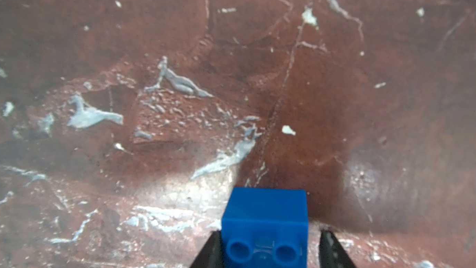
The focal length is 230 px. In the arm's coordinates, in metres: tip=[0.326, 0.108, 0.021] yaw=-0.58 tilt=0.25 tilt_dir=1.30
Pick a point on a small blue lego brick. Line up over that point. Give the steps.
Small blue lego brick: at (266, 214)
Spot straight below the gripper: (272, 242)
Offset right in the picture: about -0.002 m
Offset up in the picture: about 0.016 m
Picture right, in the arm's axes = (cos(yaw), sin(yaw)) = (cos(-0.58), sin(-0.58)) = (0.836, -0.548)
Picture up, in the arm's axes = (-sin(yaw), cos(yaw)) = (0.548, 0.836)
Move = offset right * picture right + offset up * picture up = -0.002 * (0.836, -0.548) + 0.016 * (0.548, 0.836) = (0.007, 0.014) m
Goal = tip + move = (0.326, 0.108) + (0.007, 0.014) = (0.333, 0.122) m
Length of the move = sqrt(0.007^2 + 0.014^2) = 0.016 m
Lined up before moving (within 0.02 m)? 0.016 < 0.02, so yes
